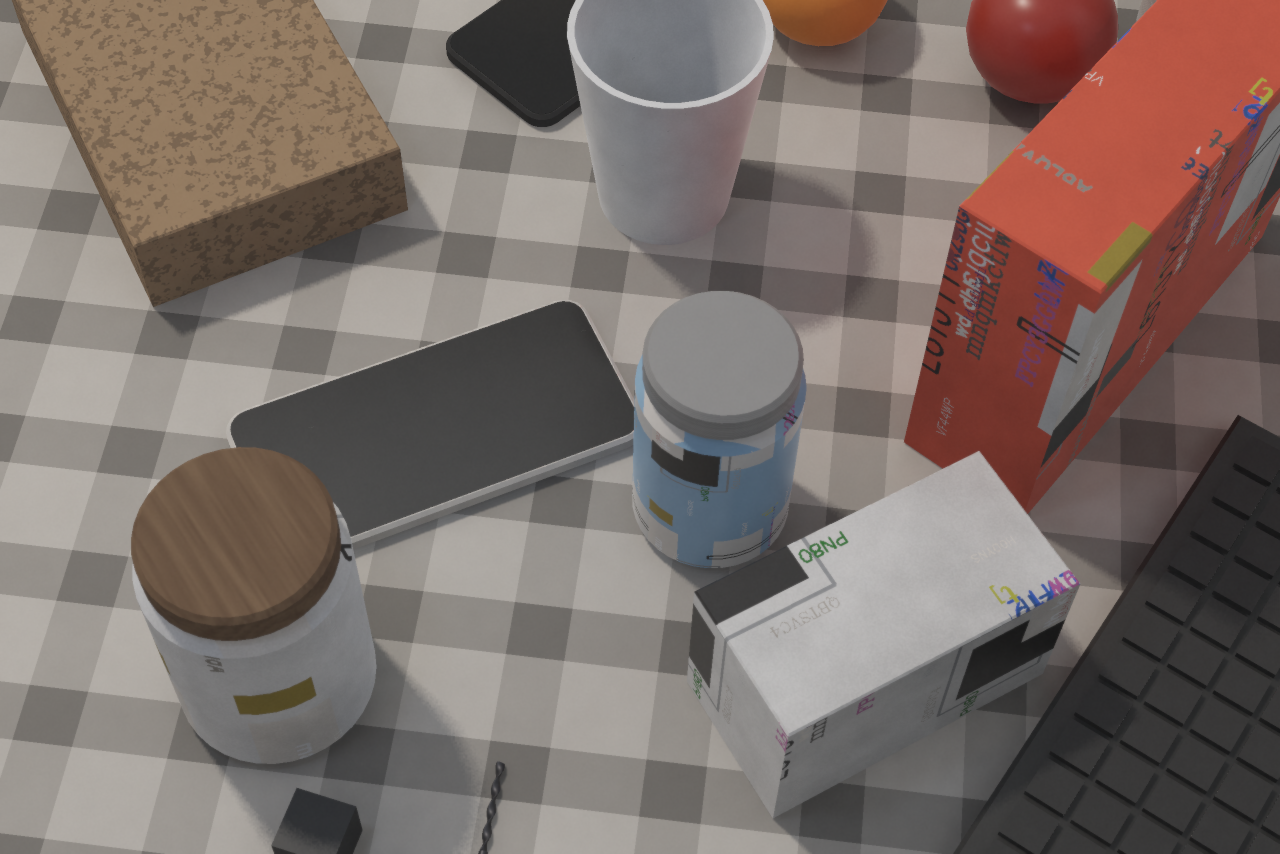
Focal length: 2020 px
As seen in the photo, which lies farther from the camera: the spot at <551, 441> or the jar at <254, 604>?
The spot at <551, 441>
Which is nearer to us in this shot, the cup at <659, 145> or the box at <876, 631>?
The box
what depth is the phone at <452, 420> at
I need it in centimetres.
82.1 cm
For the spot at <994, 649> and the spot at <638, 341>, which is farther from the camera?
The spot at <638, 341>
what depth is the spot at <819, 417> at
I need it in centimetres.
83.4 cm
